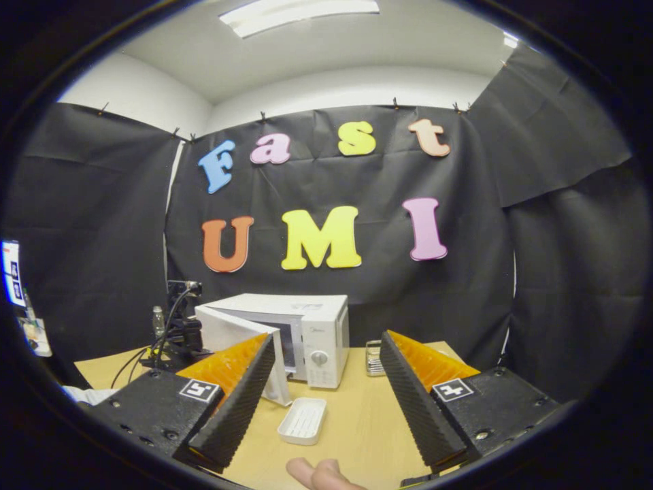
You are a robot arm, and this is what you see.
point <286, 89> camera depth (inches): 64
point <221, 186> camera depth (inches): 44
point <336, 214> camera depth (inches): 39
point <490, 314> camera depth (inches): 30
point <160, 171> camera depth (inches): 39
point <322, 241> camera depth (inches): 39
